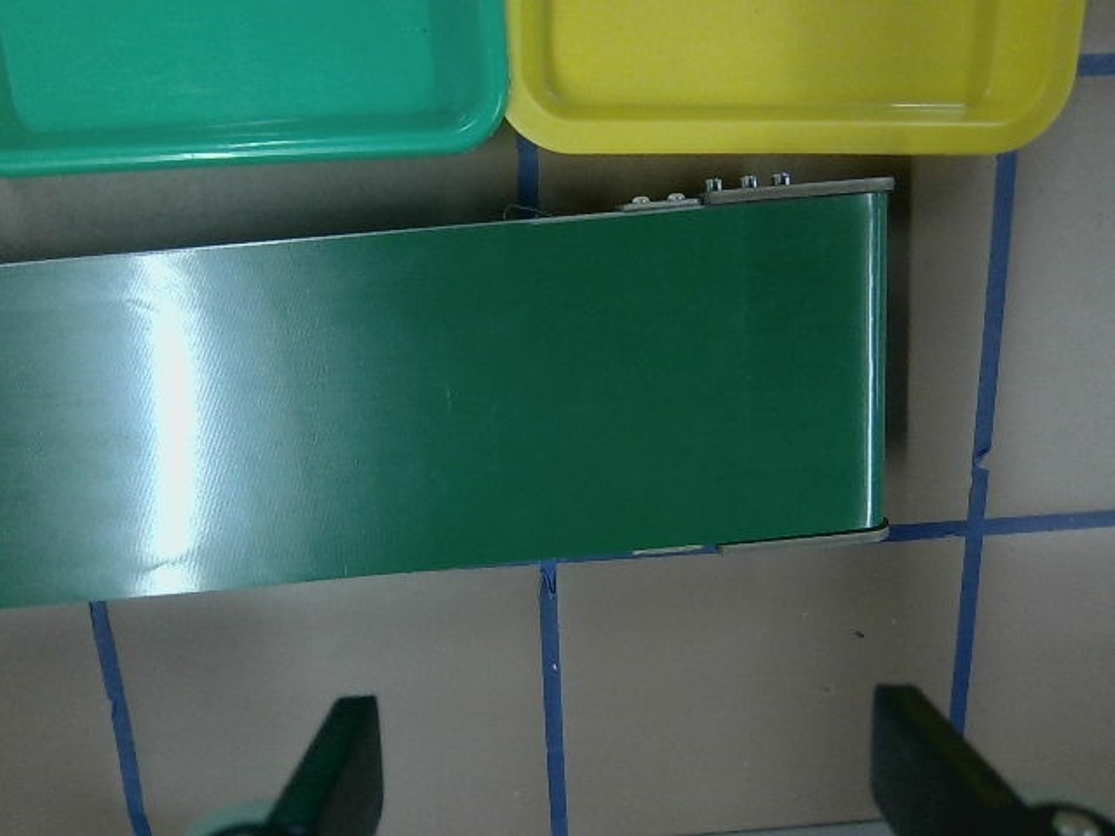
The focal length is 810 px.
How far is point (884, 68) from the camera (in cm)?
38.5
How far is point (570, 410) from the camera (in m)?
0.353
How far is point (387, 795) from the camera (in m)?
0.479
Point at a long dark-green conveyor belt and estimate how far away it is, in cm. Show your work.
Location: (617, 382)
Opposite edges: (429, 231), (459, 565)
Size in the image = √((459 − 429)² + (565 − 231)²) = 335 px
Real size ≈ 14.9 cm
Depth = focal length × real size ÷ size in the image = 810 × 14.9 ÷ 335 = 36.0 cm
